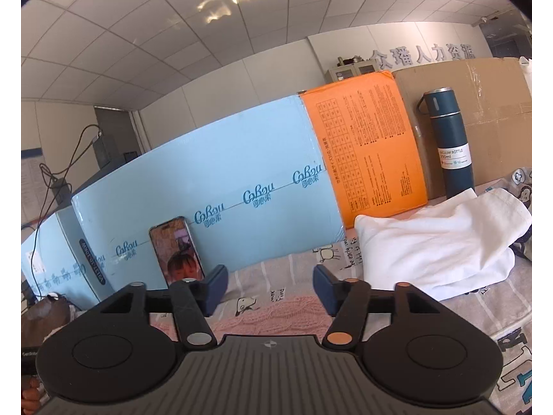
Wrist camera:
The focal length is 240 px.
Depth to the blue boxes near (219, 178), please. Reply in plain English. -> It's roughly 0.380 meters from the lens.
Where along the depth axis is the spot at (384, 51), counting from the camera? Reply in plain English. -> Approximately 3.185 meters.
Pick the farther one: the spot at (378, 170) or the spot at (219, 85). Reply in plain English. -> Looks like the spot at (219, 85).
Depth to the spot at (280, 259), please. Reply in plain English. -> 0.392 meters from the camera.
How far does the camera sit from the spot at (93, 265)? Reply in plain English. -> Around 0.438 meters.
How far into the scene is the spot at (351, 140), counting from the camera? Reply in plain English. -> 0.424 meters or so.
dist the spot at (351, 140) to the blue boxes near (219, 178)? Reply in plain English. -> I'd say 0.258 meters.
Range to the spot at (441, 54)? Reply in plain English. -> It's roughly 2.995 meters from the lens.
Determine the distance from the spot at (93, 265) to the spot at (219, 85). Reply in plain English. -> Looks like 4.011 meters.
